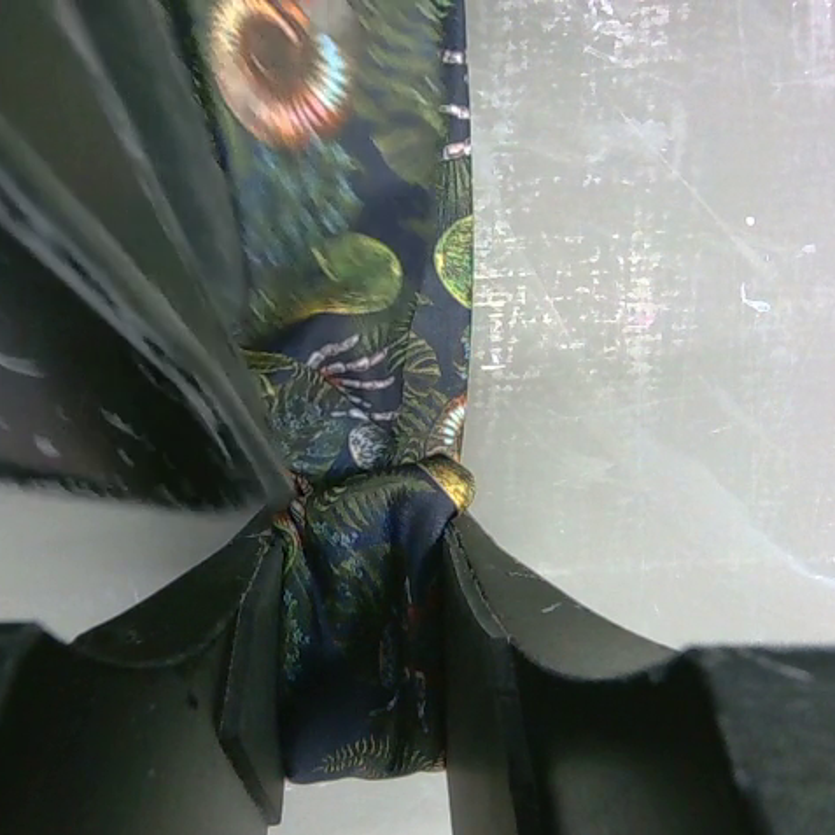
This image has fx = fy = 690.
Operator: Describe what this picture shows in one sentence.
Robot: Dark gripper fingers are around a dark blue cloth with a colourful, plant-like print, which lies on a scuffed pale grey surface.
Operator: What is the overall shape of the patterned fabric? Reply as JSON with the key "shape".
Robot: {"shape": "long strip"}
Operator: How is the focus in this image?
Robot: Soft, with blurry areas
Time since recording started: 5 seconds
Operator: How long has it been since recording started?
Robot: It has been 5 seconds since recording started.
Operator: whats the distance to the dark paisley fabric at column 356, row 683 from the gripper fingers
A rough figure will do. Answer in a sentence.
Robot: The separation between the fingertips and the dark paisley fabric at column 356, row 683 measures 4 cm.
